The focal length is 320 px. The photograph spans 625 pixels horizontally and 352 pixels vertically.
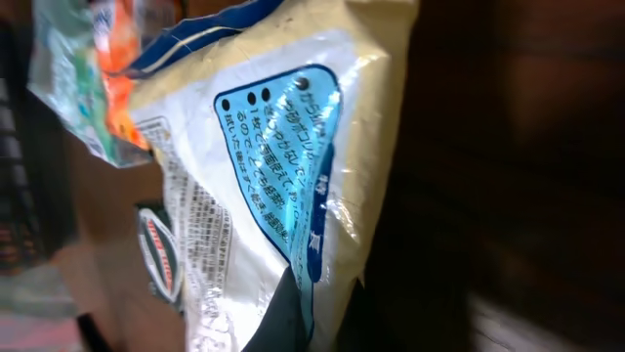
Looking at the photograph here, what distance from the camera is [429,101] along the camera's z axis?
84mm

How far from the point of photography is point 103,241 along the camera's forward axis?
36.8cm

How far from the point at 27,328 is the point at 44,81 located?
909mm

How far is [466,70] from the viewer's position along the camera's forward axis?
76 mm

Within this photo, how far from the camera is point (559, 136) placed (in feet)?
0.22

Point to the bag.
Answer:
[273,167]

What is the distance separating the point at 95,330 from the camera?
0.53 metres

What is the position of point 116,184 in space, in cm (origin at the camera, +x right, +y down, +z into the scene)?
(-17.8, 0.9, 29.0)

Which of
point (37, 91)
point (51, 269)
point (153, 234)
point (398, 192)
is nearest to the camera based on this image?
point (398, 192)

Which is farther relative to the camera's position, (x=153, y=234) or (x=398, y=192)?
(x=153, y=234)

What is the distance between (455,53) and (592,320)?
0.07 m

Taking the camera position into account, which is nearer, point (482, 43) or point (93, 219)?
point (482, 43)

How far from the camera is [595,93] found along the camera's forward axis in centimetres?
6.2

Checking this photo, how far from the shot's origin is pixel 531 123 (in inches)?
2.74

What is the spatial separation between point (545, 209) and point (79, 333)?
2.307 ft

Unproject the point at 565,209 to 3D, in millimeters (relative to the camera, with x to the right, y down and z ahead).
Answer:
(56, 8, 68)

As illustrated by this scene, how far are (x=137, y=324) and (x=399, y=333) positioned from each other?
0.33 meters

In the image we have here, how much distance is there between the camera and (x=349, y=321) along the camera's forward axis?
64mm
